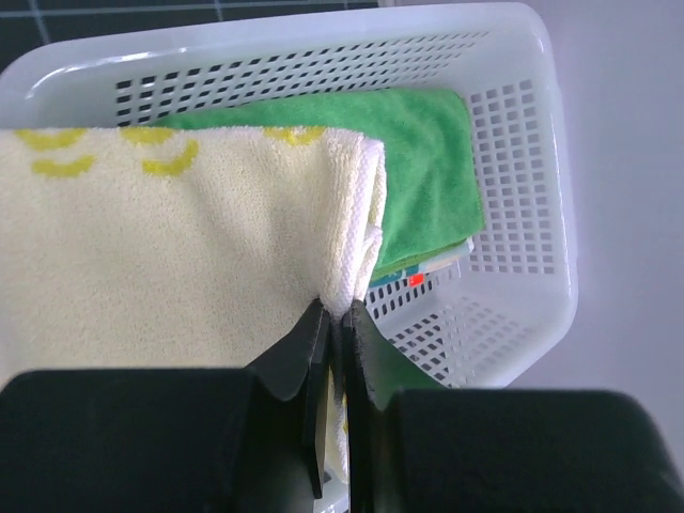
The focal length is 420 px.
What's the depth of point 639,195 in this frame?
Around 30.4 centimetres.
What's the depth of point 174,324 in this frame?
Around 14.7 centimetres.
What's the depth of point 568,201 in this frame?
Around 34.2 centimetres.
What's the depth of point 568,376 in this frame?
Around 41.4 centimetres.
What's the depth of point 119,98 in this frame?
Around 19.1 centimetres.
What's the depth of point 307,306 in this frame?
Around 13.1 centimetres.
